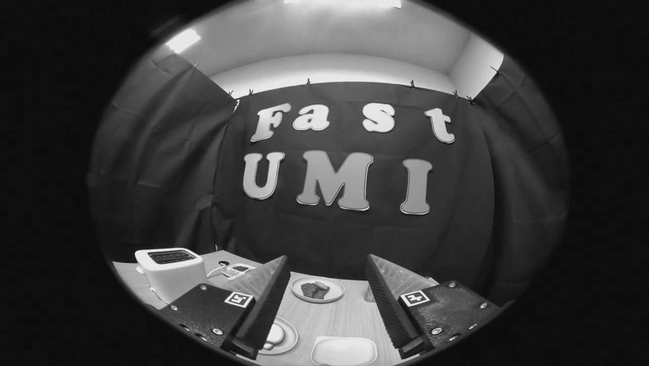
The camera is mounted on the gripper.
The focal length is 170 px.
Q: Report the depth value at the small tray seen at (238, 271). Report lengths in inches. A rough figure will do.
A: about 21 inches
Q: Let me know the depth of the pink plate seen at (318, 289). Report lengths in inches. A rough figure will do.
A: about 20 inches
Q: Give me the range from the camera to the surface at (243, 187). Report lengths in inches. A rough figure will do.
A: about 37 inches
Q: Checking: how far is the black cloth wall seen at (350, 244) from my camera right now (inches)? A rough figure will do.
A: about 30 inches
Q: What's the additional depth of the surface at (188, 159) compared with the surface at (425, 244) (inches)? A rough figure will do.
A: about 4 inches
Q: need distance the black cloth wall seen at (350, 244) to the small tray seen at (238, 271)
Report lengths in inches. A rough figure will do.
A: about 21 inches
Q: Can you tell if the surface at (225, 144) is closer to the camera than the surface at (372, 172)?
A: no
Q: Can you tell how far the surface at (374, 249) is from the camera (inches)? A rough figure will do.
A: about 29 inches
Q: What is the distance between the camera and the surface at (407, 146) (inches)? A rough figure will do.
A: about 31 inches
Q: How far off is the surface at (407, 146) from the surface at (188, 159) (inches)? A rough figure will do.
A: about 53 inches
